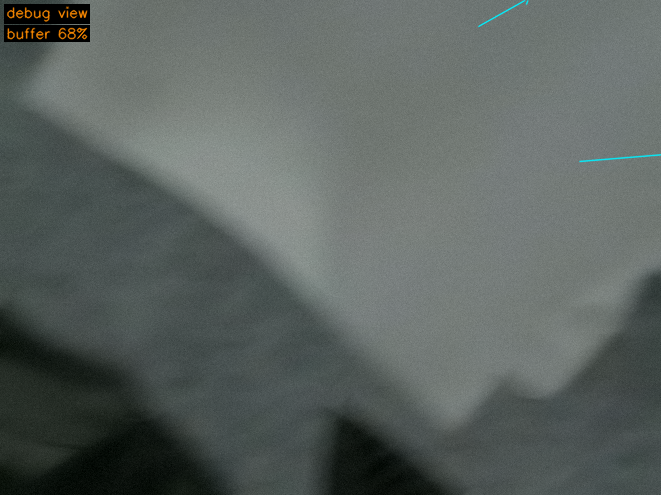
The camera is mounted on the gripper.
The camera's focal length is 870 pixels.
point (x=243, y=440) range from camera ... 21.1 centimeters
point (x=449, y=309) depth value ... 19.4 centimeters
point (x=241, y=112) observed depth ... 19.1 centimeters
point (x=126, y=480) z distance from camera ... 11.2 centimeters
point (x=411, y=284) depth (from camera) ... 19.4 centimeters
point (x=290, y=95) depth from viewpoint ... 18.9 centimeters
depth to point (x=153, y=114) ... 19.3 centimeters
